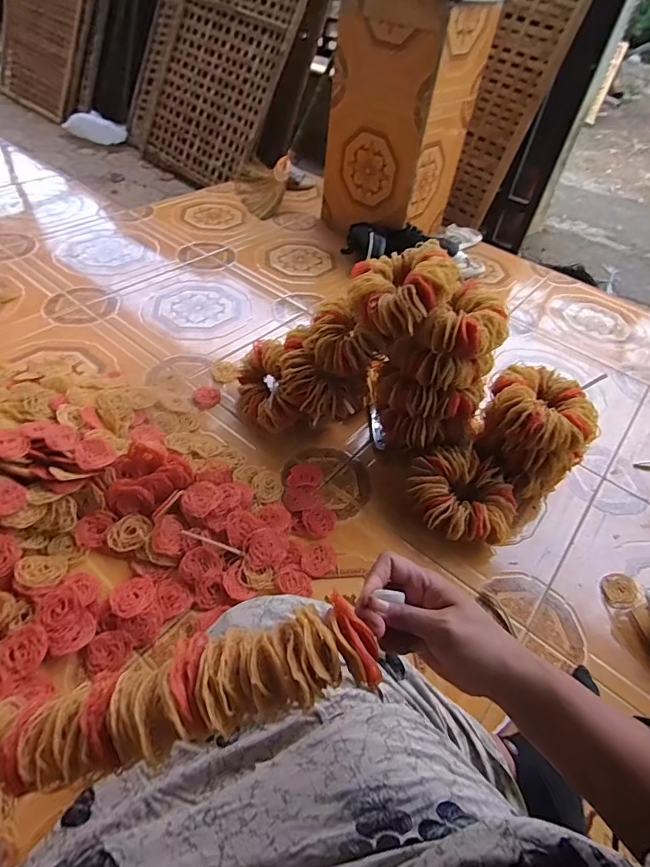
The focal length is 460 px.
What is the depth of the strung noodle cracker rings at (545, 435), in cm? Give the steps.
Opposite edges: (575, 381), (495, 465)
Actual span ≈ 20.8 cm
Apparent span = √((575 - 495)² + (465 - 381)²) = 116 px
Distance = focal length × actual span / apparent span = 460 × 20.8 / 116 = 82.5 cm
